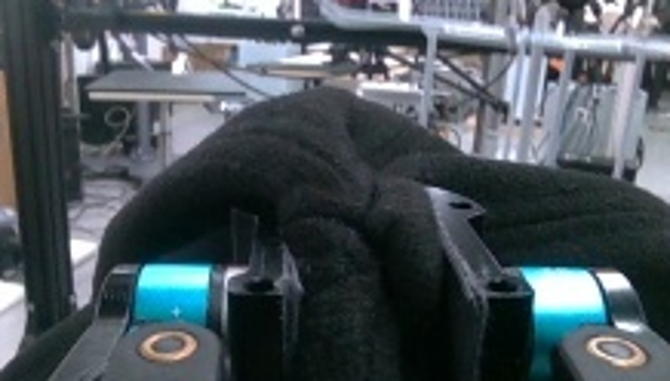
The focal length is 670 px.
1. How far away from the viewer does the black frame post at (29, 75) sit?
~1.3 m
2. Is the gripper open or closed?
The gripper is open, with a visible gap between its two fingers.
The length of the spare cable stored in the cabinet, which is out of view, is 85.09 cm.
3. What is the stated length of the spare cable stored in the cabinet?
The stated length of the spare cable is 85.09 cm.
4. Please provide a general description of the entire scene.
A large piece of black fabric fills the centre of the view, with the black and turquoise fingers of a gripper in the foreground. Behind it is a cluttered indoor workspace containing tables, metal framing, cables and assorted equipment. A dark vertical post stands on the left side.
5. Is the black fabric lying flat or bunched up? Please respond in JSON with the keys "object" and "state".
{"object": "black fabric", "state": "bunched up"}
